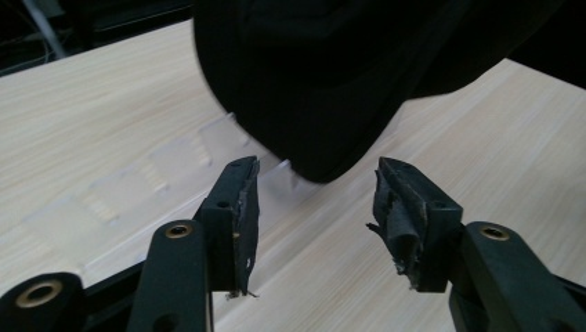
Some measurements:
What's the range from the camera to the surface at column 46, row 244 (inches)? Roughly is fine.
Roughly 9 inches.

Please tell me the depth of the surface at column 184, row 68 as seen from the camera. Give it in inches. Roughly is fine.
It's roughly 15 inches from the lens.

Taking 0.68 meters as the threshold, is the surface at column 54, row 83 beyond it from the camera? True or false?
false

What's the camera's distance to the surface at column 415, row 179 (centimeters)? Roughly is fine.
Approximately 9 centimeters.

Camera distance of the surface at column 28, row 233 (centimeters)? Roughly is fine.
Close to 24 centimeters.

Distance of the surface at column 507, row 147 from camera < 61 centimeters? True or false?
true

